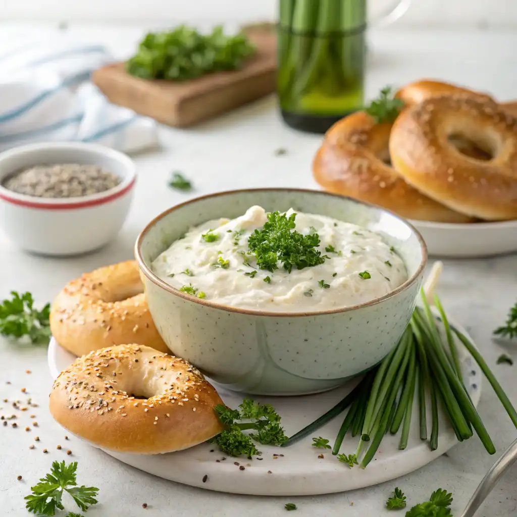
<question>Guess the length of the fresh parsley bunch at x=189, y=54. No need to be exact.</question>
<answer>About 133 mm.</answer>
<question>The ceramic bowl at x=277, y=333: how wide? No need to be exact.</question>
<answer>About 152 mm.</answer>
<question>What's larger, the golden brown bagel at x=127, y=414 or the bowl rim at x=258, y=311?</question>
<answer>The bowl rim.</answer>
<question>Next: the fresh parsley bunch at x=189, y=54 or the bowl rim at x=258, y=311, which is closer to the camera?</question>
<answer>The bowl rim.</answer>
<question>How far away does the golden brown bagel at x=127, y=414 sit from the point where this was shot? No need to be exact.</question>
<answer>About 643 mm.</answer>
